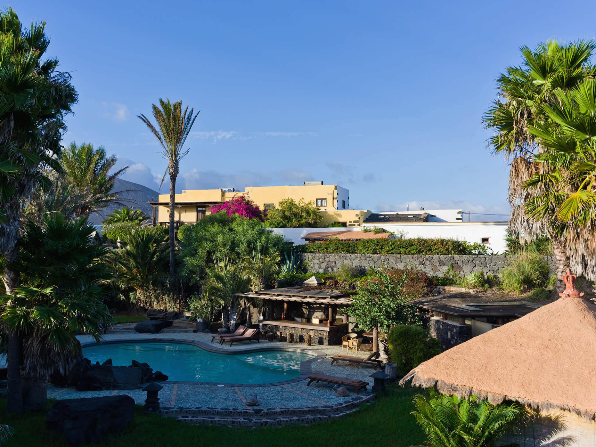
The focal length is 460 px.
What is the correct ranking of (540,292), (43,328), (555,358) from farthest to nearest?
(540,292)
(43,328)
(555,358)

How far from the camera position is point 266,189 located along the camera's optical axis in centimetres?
4581

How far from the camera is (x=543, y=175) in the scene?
12043 millimetres

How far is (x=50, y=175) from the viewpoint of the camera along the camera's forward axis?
26540 millimetres

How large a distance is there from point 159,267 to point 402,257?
14.8 m

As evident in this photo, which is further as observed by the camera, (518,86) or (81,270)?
(518,86)

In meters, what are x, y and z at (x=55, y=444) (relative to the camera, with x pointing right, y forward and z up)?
(-4.75, 8.91, -4.33)

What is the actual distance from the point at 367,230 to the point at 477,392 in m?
27.0

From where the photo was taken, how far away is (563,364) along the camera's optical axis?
6433 mm

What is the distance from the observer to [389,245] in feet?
86.0

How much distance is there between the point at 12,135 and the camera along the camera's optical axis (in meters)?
9.46

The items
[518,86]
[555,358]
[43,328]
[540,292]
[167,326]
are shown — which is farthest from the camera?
[167,326]

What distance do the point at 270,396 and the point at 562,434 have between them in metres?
7.63

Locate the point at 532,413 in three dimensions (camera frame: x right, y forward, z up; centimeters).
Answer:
(371, 742, -302)

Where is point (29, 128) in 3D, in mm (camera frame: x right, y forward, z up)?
(-5706, 9661, 2013)

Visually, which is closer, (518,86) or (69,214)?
(518,86)

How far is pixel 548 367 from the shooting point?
21.3ft

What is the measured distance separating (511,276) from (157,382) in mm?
15298

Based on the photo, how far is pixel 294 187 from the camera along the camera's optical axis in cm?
4516

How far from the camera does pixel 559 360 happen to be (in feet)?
21.3

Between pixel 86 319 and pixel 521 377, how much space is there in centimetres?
842

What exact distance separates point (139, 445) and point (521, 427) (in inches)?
275

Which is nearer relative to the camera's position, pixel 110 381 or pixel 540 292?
pixel 110 381
